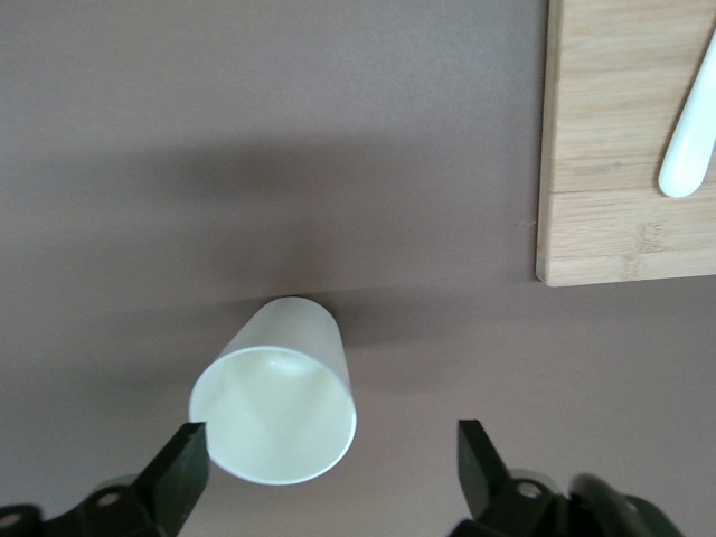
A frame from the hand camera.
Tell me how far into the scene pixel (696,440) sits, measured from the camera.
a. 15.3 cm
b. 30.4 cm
b.

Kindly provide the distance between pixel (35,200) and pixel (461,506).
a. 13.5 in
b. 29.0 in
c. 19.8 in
a.

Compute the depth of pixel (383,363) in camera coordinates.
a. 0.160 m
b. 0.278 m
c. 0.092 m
b.

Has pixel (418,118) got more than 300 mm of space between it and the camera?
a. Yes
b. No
b.

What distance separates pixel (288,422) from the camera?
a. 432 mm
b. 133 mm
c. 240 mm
c.

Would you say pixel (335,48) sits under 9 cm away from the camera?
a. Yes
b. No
b.

